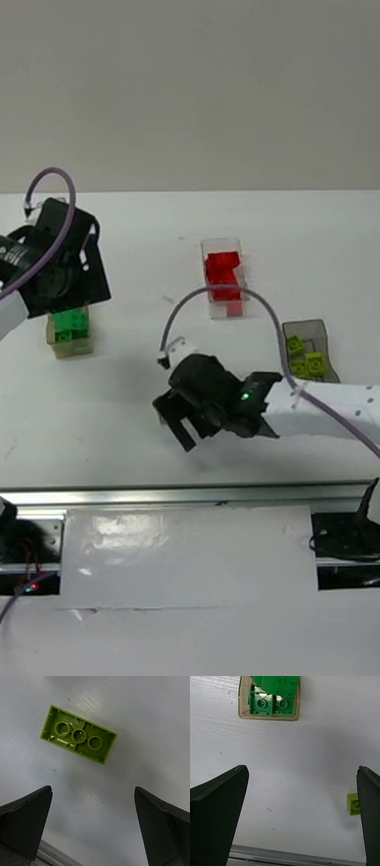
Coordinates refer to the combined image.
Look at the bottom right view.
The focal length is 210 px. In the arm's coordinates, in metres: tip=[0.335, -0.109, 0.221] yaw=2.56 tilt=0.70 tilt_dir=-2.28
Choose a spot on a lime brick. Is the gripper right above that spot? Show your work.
Lime brick: pixel (353, 804)
Where the gripper would land: (290, 733)
Gap right in the image ≈ 0.109 m
Gap up in the image ≈ -0.124 m
Image right, in the arm's axes = (cos(yaw), sin(yaw)) = (cos(2.56), sin(2.56)) = (-0.836, 0.549)
Image up, in the arm's axes = (-sin(yaw), cos(yaw)) = (-0.549, -0.836)
Move = gap right × image right + gap up × image up = 0.109 × (-0.836, 0.549) + (-0.124) × (-0.549, -0.836) = (-0.023, 0.164) m
New position = tip + move = (0.335, -0.109) + (-0.023, 0.164) = (0.312, 0.055) m
Length of the move = √((-0.023)² + 0.164²) = 0.166 m
Lined up (within 0.02 m)? 0.166 ≥ 0.02, so no
